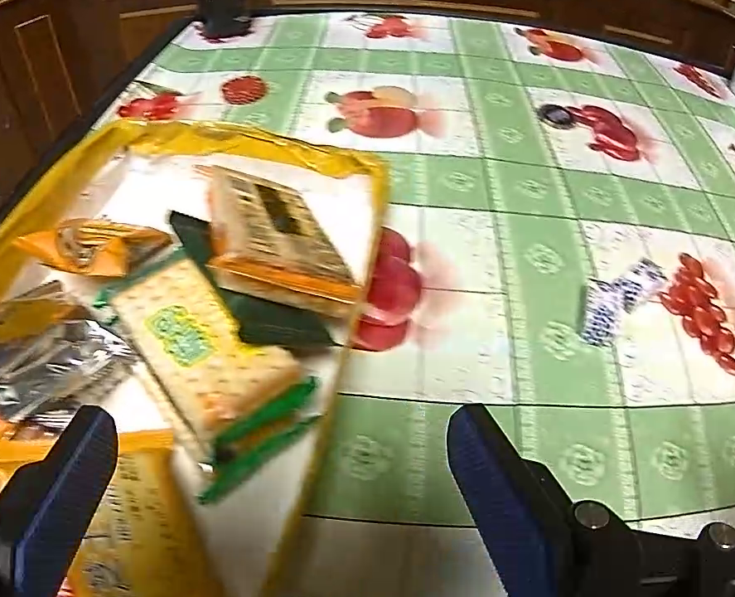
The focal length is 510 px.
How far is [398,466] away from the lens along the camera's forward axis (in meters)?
0.211

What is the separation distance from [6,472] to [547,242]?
305 mm

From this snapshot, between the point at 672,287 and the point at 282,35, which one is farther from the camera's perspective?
the point at 282,35

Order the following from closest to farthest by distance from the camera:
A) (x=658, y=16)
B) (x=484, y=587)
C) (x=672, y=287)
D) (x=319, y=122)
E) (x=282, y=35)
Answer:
(x=484, y=587)
(x=672, y=287)
(x=319, y=122)
(x=282, y=35)
(x=658, y=16)

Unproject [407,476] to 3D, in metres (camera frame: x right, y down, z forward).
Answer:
(0.018, 0.075, 0.208)

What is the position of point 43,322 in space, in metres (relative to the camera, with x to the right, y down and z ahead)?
(-0.145, 0.012, 0.197)

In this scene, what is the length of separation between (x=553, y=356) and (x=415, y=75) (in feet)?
1.017

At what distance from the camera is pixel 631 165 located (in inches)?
14.60

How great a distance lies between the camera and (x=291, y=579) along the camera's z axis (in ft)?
0.579

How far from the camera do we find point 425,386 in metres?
0.237

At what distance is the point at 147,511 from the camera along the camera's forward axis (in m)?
0.164

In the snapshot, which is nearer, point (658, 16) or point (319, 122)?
point (319, 122)

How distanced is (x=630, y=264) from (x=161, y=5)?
1.265 metres

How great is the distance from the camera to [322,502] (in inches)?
7.82

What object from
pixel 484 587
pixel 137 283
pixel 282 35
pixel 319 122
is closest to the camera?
pixel 484 587

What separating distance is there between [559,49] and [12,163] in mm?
1509

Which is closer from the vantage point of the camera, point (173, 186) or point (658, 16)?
point (173, 186)

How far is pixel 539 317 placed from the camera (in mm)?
266

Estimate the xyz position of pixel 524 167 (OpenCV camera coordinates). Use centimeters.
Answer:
(11.7, -9.3, 35.4)

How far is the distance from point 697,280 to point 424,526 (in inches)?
9.48

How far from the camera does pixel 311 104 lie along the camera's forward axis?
40.3cm

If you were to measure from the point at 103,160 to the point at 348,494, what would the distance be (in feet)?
0.822

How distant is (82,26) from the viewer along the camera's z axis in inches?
43.15
